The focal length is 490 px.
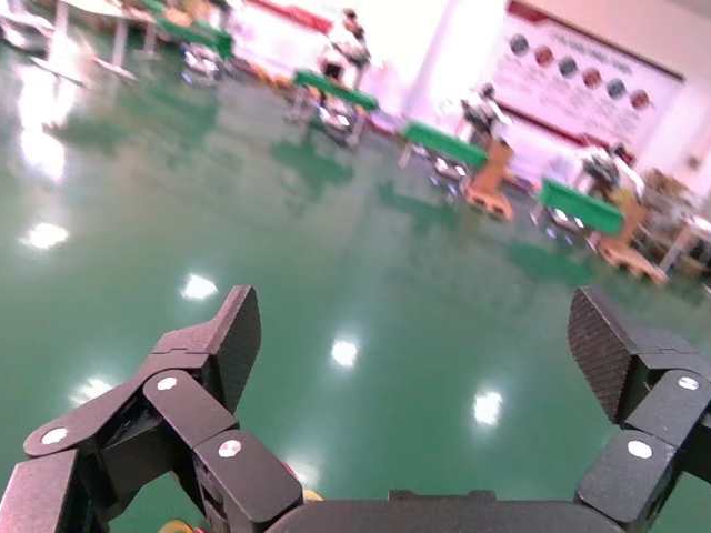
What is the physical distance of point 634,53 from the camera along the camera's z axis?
5.131m

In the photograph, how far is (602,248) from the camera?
477.1 centimetres

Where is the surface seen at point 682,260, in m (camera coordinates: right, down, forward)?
(3.714, -0.069, 5.262)

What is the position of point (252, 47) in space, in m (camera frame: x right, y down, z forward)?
(-1.172, -2.522, 5.652)

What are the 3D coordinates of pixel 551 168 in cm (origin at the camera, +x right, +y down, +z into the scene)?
(217.1, -108.6, 524.2)

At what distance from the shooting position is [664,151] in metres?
5.447

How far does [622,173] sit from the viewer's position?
4644mm

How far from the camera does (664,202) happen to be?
16.878 feet

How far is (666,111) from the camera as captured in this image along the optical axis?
17.396 ft

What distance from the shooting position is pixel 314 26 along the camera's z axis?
5443 millimetres

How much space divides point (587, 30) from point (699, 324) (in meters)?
3.303

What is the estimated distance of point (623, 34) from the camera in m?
5.083

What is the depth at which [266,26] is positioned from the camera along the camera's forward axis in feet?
18.160
